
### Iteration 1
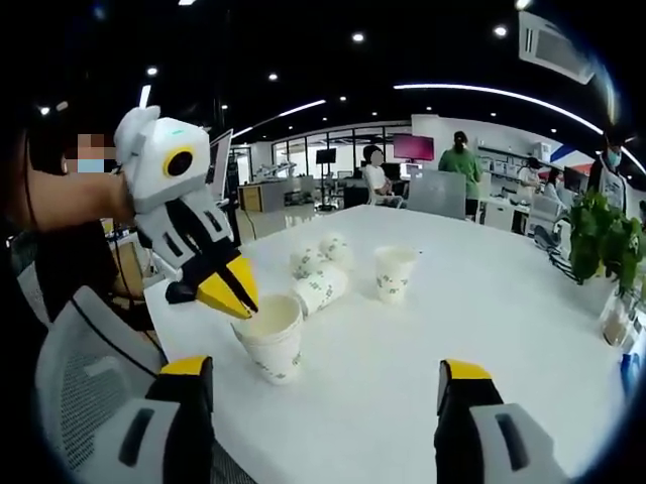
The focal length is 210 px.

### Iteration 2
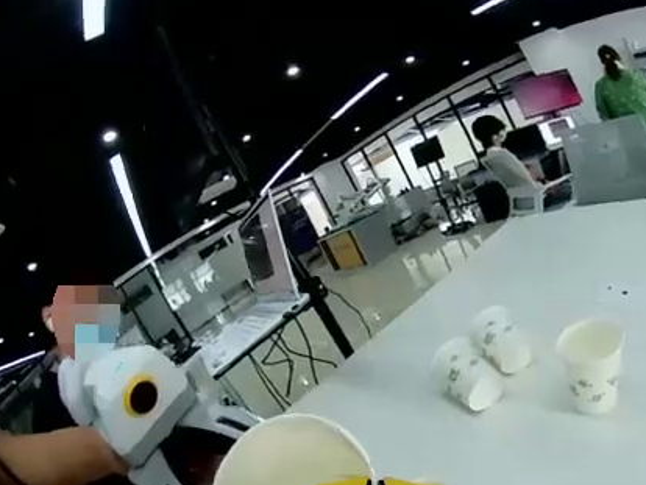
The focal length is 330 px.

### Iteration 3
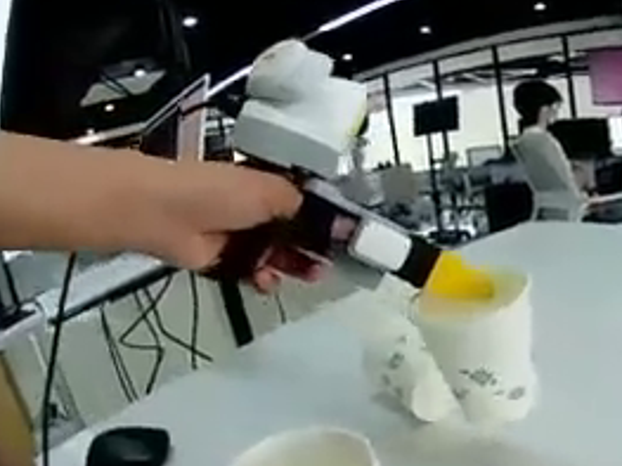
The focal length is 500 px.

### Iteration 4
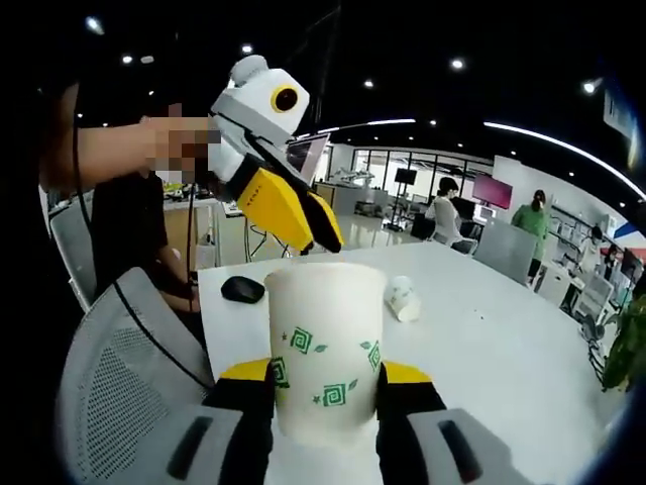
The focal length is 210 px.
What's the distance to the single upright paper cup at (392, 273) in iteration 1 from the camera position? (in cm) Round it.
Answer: 33
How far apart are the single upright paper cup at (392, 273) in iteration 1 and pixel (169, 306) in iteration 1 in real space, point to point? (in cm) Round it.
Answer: 45
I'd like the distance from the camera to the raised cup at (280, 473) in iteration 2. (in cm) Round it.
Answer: 11
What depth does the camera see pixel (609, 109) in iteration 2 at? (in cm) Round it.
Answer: 144
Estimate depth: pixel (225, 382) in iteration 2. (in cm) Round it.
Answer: 179
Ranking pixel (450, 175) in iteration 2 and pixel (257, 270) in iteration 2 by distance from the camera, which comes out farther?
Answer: pixel (450, 175) in iteration 2
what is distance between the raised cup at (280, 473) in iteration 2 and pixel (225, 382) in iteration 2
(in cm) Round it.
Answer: 191
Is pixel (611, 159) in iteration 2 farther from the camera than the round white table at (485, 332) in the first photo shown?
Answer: Yes
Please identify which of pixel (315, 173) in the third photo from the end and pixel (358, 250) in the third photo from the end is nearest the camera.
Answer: pixel (358, 250) in the third photo from the end
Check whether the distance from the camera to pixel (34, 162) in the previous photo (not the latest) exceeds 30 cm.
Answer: No
